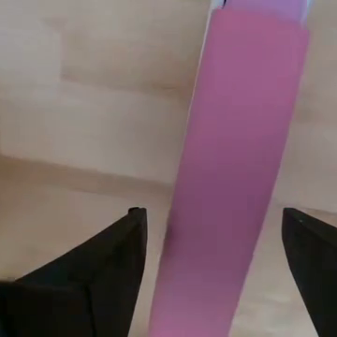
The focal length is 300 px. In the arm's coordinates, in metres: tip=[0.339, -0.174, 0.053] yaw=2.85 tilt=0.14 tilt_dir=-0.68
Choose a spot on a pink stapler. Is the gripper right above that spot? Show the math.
Pink stapler: at (234, 140)
Where the gripper would land: (217, 224)
Error right in the picture ≈ 0.005 m
Error up in the picture ≈ 0.031 m
Picture right, in the arm's axes = (cos(yaw), sin(yaw)) = (cos(2.85), sin(2.85)) = (-0.958, 0.287)
Picture up, in the arm's axes = (-sin(yaw), cos(yaw)) = (-0.287, -0.958)
Move = error right × picture right + error up × picture up = 0.005 × (-0.958, 0.287) + 0.031 × (-0.287, -0.958) = (-0.014, -0.028) m
New position = tip + move = (0.339, -0.174) + (-0.014, -0.028) = (0.325, -0.202) m
Distance to move = √((-0.014)² + (-0.028)²) = 0.031 m
Lined up (within 0.02 m)? 0.031 ≥ 0.02, so no
